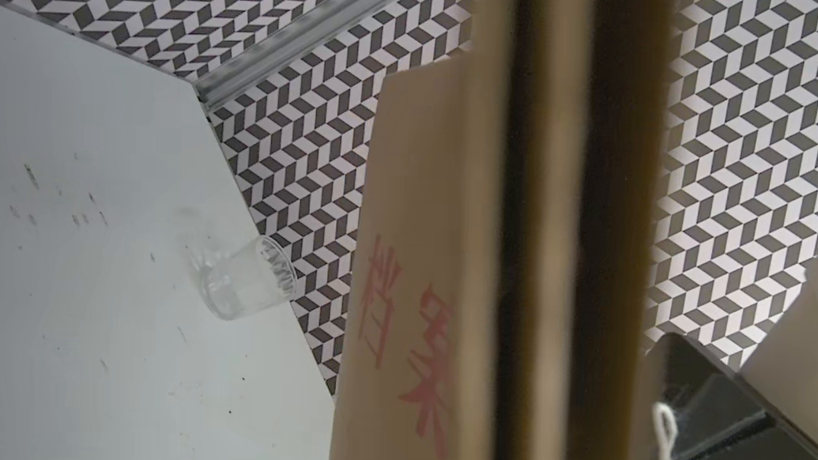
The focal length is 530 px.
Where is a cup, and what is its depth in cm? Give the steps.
Position in the image: (247, 283)
Edge pixels: (234, 252), (260, 310)
Size in the image = √((260 − 234)² + (310 − 252)²) = 64 px
Real size ≈ 6.8 cm
Depth = focal length × real size / size in the image = 530 × 6.8 / 64 = 56.3 cm
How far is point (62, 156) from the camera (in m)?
0.48
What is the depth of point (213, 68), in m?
0.71
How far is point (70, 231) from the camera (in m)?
0.46
